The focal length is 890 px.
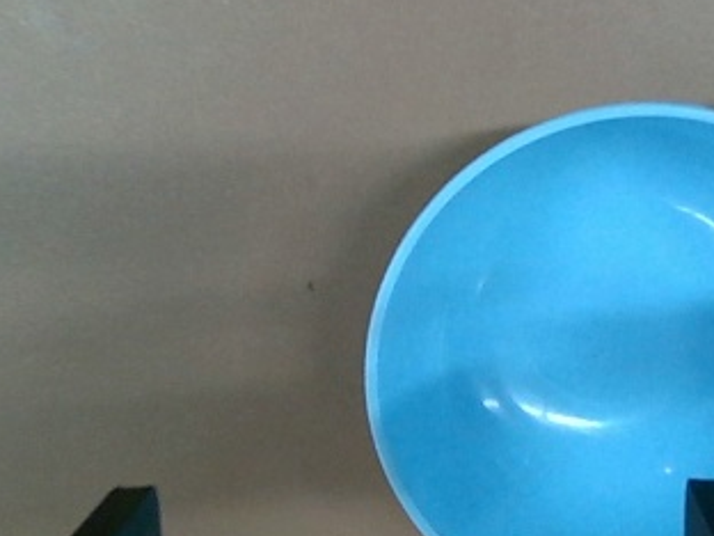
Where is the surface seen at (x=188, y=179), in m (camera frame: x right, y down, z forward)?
(-0.049, -0.027, 0.270)

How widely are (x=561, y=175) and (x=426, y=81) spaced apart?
4.8 cm

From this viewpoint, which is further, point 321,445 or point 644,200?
point 321,445

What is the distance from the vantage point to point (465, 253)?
0.247 metres

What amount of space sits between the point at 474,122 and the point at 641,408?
3.94 inches

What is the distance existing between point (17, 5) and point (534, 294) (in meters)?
0.172

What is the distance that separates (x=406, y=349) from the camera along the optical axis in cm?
23.6

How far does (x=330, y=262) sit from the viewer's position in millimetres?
271

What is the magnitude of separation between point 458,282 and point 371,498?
0.261 feet

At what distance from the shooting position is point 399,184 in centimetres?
26.3

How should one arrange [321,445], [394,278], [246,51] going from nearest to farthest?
[394,278]
[246,51]
[321,445]

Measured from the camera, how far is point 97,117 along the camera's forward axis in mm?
270

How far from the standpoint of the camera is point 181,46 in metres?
0.261

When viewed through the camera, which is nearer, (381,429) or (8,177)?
(381,429)

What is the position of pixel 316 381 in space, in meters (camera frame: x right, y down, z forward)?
(-0.011, 0.034, 0.281)

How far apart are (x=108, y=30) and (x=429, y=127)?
0.097m

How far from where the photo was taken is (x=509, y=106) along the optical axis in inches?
9.96

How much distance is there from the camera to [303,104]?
261mm

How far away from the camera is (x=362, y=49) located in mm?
254

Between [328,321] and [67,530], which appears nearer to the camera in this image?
[328,321]

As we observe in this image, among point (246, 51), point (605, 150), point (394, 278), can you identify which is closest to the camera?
point (394, 278)

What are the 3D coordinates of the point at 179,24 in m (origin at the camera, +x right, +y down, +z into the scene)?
(-0.051, -0.071, 0.260)
